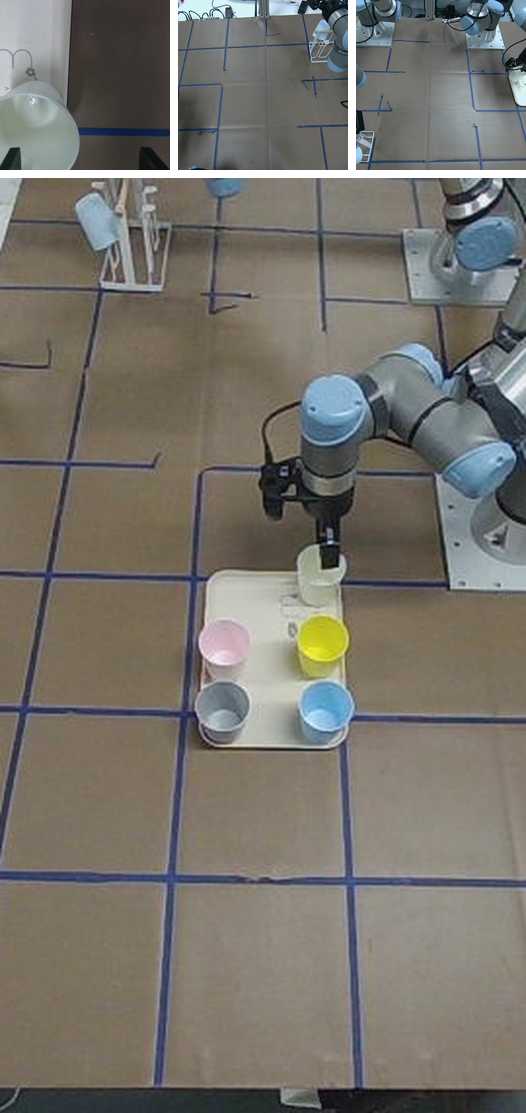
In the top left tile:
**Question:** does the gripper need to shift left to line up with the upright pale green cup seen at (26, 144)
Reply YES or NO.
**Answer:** YES

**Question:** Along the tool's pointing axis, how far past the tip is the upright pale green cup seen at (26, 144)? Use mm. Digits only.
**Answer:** 38

